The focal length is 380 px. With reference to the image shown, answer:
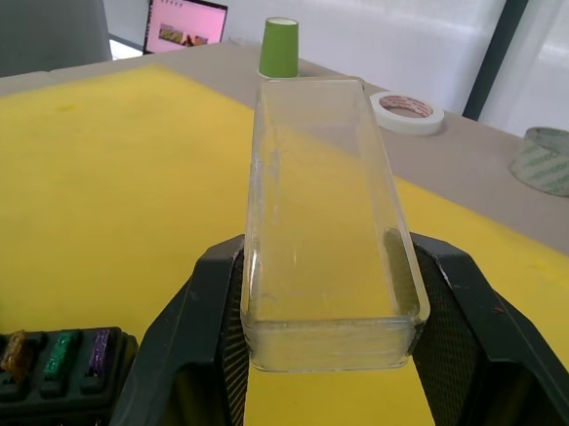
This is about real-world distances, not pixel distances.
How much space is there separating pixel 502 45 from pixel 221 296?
35.88 inches

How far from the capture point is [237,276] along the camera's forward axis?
0.248 feet

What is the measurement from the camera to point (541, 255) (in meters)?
0.292

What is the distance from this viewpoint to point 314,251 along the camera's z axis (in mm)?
91

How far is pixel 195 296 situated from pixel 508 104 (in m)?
0.921

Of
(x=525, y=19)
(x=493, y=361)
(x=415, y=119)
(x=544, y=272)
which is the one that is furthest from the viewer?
(x=525, y=19)

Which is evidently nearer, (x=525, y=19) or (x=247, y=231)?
(x=247, y=231)

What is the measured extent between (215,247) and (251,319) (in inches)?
0.82

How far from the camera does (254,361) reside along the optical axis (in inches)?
3.17

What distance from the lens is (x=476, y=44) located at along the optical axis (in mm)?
812

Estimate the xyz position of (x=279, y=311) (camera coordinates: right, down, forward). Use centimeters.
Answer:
(-0.1, 2.1, 8.2)

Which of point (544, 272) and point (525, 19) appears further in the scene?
point (525, 19)

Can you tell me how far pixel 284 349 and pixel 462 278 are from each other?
3.6 cm

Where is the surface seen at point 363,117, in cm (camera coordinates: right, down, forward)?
(2.6, -3.1, 12.5)

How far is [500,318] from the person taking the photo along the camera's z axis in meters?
0.062

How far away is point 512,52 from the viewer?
0.770m

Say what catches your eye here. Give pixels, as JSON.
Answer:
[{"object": "cover", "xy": [321, 205]}]

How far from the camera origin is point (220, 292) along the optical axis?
0.223ft
